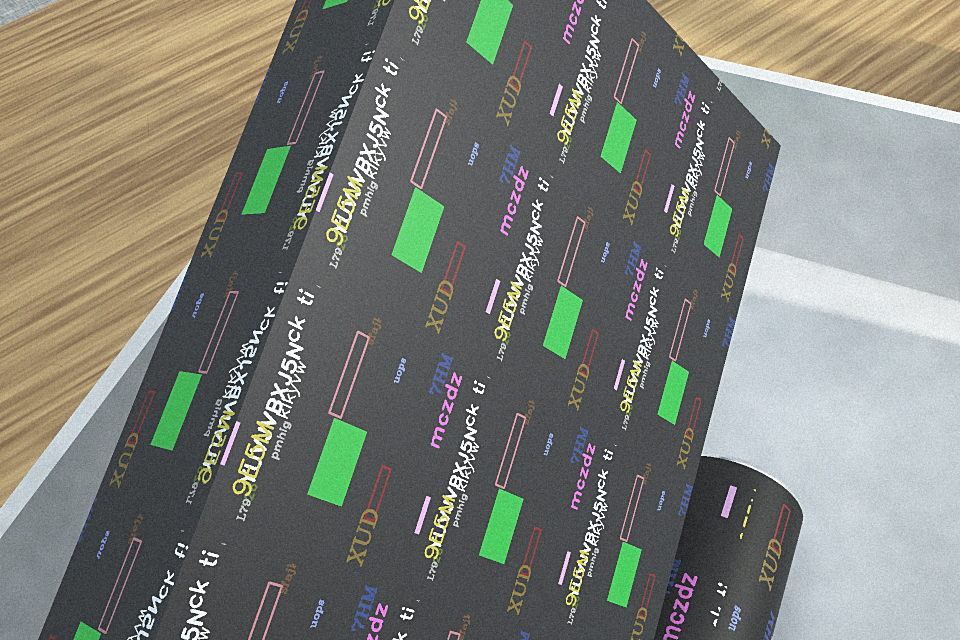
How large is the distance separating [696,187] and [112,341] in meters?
0.36

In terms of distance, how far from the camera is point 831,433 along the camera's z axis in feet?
1.68

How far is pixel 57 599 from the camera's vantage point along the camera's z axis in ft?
0.86

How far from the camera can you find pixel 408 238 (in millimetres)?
274

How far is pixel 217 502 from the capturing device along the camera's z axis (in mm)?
236

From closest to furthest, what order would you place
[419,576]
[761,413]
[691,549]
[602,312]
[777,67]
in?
1. [419,576]
2. [602,312]
3. [691,549]
4. [761,413]
5. [777,67]

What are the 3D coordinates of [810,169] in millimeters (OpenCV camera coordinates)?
(171, -78, 529)

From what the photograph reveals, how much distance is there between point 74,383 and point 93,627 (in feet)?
1.12

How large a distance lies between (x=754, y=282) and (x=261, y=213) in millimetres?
368

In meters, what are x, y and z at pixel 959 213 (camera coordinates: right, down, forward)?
(0.240, -0.053, 0.512)

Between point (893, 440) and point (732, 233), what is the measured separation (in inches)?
7.43

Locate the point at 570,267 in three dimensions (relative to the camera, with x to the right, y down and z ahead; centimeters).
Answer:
(2.8, -1.6, 32.1)

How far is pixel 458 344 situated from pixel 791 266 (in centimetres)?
34.4

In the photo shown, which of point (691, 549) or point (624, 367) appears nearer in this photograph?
point (624, 367)

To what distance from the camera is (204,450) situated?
0.24 m

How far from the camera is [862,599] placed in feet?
1.51

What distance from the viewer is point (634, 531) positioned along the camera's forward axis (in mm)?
349

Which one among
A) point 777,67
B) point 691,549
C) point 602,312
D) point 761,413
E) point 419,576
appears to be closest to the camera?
point 419,576

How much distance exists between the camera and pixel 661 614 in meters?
0.40

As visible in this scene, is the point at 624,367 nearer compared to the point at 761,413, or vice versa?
the point at 624,367

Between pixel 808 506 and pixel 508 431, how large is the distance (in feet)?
0.80

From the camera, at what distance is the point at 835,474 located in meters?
0.50

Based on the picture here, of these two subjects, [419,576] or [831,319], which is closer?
[419,576]
